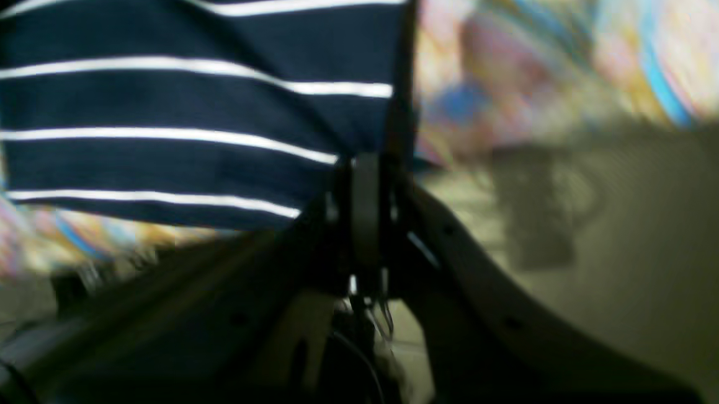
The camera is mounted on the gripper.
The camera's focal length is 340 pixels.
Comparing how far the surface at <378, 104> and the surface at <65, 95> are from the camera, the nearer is the surface at <378, 104>.
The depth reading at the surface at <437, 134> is 12.8 cm.
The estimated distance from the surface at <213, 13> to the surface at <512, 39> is 11.3 cm.
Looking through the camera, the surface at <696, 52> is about 10.6 cm away.
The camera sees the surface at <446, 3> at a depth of 11.8 cm.
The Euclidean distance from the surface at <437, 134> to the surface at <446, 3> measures 4.6 cm.
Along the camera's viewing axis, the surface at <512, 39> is 11.6 cm out.
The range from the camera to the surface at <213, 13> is 13.3 cm.
